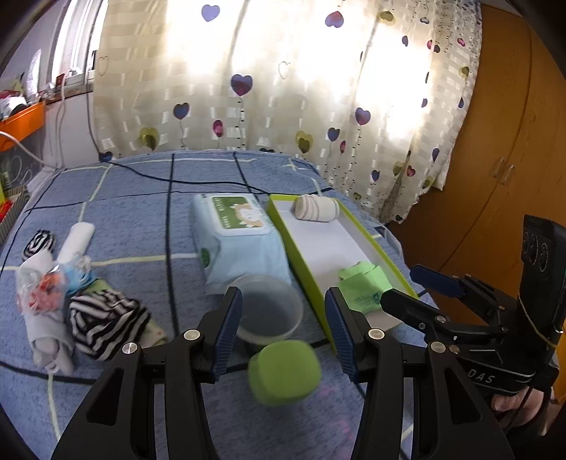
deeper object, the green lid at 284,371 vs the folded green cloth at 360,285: the folded green cloth
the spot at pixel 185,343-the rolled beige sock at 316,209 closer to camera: the spot at pixel 185,343
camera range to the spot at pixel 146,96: 360 millimeters
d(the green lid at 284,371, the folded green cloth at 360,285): 187 millimeters
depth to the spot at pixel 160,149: 481 millimeters
